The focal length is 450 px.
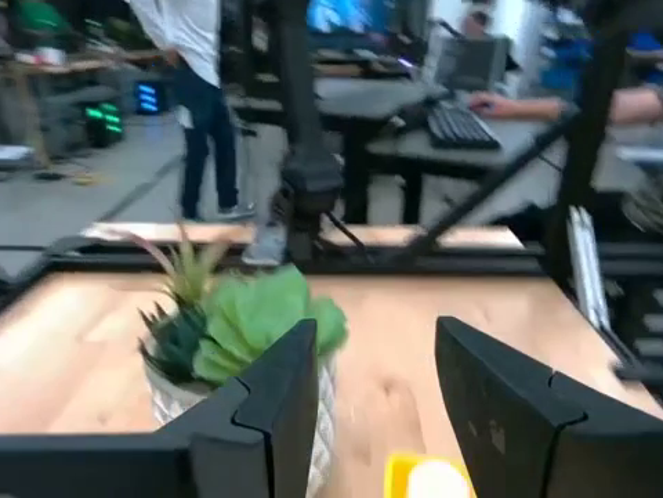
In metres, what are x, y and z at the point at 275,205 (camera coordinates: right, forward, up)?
(-0.078, 0.624, 0.060)

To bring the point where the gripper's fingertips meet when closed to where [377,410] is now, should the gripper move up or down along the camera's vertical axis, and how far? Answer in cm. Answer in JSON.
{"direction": "down", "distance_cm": 13.1}

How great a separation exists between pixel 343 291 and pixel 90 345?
0.312m

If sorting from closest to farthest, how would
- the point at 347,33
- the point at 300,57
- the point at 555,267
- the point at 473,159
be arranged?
the point at 300,57, the point at 555,267, the point at 473,159, the point at 347,33

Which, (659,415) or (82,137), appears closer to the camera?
(659,415)

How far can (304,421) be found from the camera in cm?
8.2

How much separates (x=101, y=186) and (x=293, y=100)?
10.945ft

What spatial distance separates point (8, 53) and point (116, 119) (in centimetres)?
95.7

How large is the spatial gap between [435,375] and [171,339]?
288mm

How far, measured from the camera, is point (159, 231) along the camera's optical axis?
0.765 meters

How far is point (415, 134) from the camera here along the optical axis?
1140 mm

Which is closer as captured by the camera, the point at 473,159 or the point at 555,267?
the point at 555,267

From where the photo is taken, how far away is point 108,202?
307.8 cm

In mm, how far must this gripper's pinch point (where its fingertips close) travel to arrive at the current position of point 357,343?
407

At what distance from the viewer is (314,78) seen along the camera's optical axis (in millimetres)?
581

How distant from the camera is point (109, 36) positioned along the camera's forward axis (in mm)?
4277

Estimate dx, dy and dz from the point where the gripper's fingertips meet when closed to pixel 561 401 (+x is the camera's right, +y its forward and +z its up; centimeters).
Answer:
(2.2, -4.6, -0.2)

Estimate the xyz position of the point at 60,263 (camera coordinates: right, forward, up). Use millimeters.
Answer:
(-397, 650, -21)

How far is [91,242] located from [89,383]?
0.326 meters

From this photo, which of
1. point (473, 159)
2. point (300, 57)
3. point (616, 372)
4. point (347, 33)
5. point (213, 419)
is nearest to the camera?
point (213, 419)

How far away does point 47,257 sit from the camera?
2.153 ft

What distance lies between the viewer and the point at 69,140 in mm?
4024

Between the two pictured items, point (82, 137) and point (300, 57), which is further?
point (82, 137)

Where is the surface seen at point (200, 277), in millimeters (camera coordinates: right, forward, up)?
(-88, 302, -19)

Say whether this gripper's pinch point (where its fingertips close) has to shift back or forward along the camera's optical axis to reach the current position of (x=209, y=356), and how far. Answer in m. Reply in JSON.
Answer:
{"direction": "forward", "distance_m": 0.146}

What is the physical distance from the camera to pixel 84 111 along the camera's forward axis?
4.071 meters

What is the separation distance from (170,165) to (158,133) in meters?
1.258
